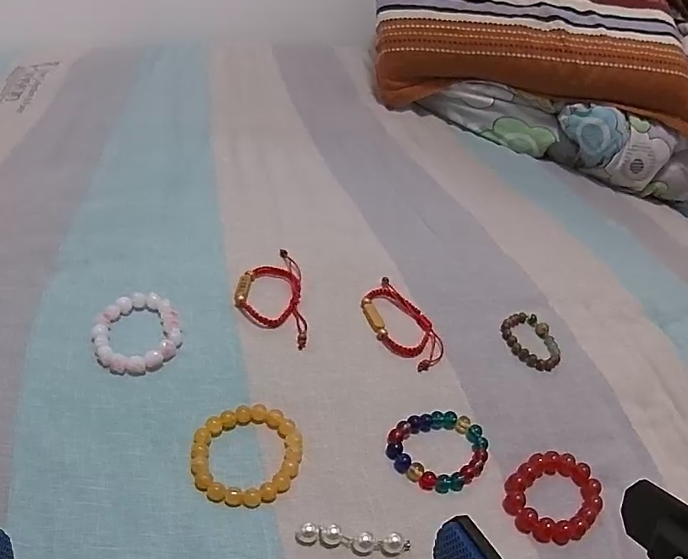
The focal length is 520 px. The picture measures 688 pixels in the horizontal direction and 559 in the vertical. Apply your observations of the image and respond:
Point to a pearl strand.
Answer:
(354, 539)

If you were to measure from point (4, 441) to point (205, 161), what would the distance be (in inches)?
17.81

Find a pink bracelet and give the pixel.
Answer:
[140, 332]

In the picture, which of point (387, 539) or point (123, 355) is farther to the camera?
point (123, 355)

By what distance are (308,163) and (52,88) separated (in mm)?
589

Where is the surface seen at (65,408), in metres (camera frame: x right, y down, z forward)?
(-0.166, 0.074, 0.273)

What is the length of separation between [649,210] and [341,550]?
0.868m

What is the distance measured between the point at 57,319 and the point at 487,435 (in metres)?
0.312

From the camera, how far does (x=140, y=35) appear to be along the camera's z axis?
111.3 centimetres

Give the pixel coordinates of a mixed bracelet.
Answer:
(438, 451)

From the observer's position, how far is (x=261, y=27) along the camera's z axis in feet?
3.919

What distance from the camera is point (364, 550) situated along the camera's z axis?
240mm

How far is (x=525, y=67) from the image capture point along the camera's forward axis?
85.7 centimetres

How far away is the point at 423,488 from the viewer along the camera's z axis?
0.281 metres

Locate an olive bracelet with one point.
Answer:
[529,341]

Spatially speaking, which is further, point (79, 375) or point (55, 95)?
point (55, 95)

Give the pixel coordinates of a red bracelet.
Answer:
[553, 497]

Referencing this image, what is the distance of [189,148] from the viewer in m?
0.662

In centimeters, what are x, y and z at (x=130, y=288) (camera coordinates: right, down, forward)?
(-16.4, 0.4, 38.0)

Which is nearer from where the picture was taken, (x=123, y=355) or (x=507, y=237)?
(x=123, y=355)

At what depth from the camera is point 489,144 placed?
0.940 metres

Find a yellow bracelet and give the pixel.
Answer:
(245, 455)

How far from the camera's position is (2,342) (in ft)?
1.003
